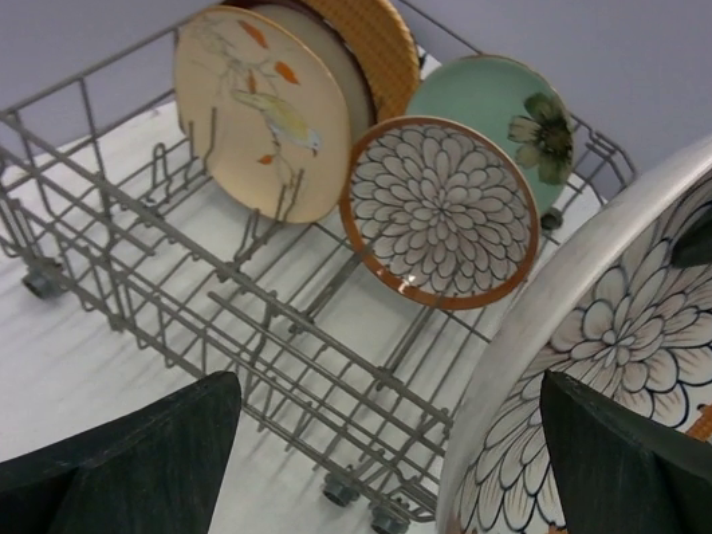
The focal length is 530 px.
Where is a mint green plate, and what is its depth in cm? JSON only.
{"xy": [506, 126], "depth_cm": 57.3}
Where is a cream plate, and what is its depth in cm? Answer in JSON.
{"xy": [266, 112], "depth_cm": 48.5}
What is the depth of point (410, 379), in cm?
54.5
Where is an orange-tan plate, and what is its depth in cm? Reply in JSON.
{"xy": [373, 31], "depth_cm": 54.5}
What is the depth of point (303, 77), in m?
0.44
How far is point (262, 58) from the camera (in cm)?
44.8
